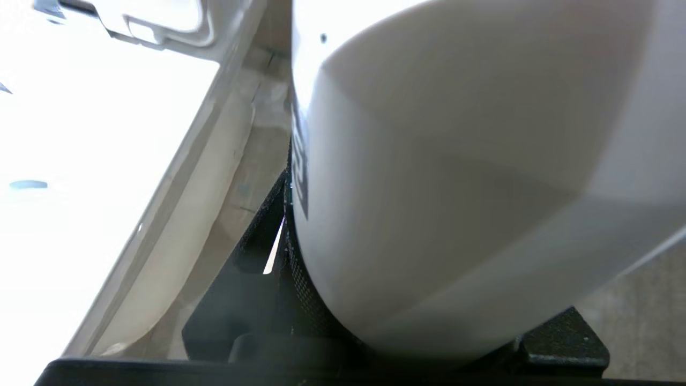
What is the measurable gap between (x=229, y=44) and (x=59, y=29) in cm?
13.4

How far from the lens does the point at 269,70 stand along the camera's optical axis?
828 mm

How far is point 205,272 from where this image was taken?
0.649 metres

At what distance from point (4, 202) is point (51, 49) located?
0.703ft

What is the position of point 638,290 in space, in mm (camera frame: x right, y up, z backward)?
(658, -218, -766)

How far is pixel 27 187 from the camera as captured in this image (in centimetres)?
38.7

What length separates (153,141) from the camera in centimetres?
29.0

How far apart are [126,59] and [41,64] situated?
61 mm

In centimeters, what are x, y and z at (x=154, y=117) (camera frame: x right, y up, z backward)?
(-16.3, 6.5, -29.3)

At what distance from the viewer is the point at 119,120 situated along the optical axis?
0.286 metres

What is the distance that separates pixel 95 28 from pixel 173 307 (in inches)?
19.28

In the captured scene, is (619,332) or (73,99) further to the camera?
(619,332)

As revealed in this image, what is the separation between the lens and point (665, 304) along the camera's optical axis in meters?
0.762

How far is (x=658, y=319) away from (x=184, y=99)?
1001 mm

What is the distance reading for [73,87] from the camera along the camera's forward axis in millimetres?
279

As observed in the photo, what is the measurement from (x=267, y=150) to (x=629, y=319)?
86.4 cm

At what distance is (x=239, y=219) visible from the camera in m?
0.696

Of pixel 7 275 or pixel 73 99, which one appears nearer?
pixel 73 99

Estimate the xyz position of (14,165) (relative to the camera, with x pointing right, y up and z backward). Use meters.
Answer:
(-0.363, 0.030, -0.374)

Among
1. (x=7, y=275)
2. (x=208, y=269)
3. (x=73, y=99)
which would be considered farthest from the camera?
(x=208, y=269)

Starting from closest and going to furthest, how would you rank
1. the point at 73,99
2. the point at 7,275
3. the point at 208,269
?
1. the point at 73,99
2. the point at 7,275
3. the point at 208,269

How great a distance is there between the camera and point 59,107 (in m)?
0.274

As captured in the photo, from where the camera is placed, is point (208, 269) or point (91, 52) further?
point (208, 269)
